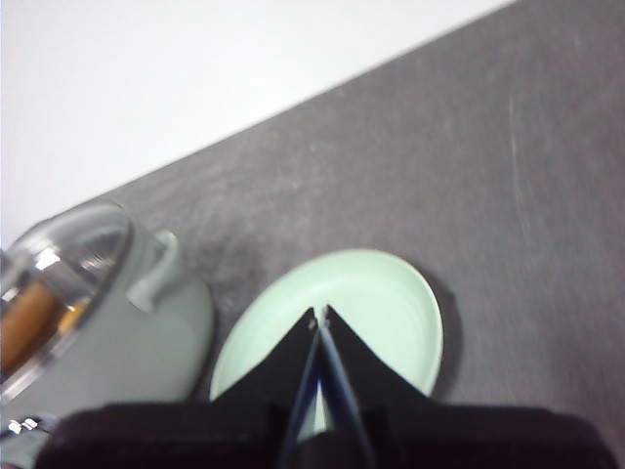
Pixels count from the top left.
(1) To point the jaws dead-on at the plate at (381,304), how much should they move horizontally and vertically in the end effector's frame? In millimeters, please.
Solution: right 53 mm and down 121 mm
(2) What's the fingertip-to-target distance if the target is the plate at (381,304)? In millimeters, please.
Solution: 251 mm
